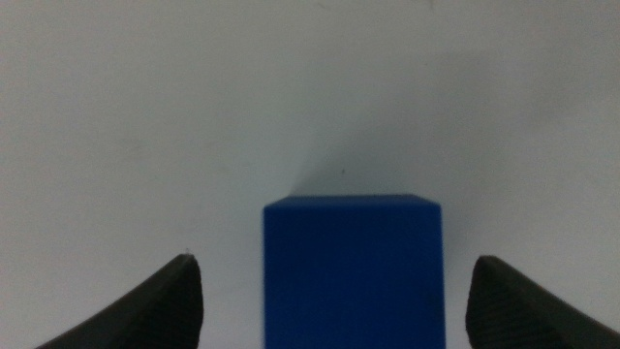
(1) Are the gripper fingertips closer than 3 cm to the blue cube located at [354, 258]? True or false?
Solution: true
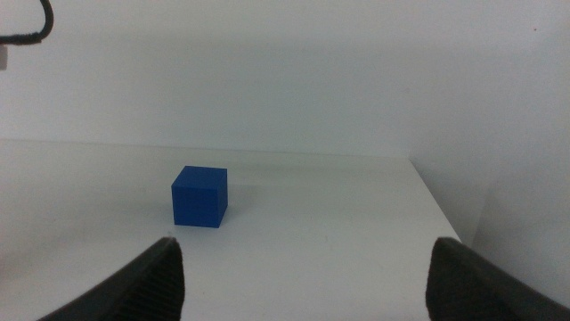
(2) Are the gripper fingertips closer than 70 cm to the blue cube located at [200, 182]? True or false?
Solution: true
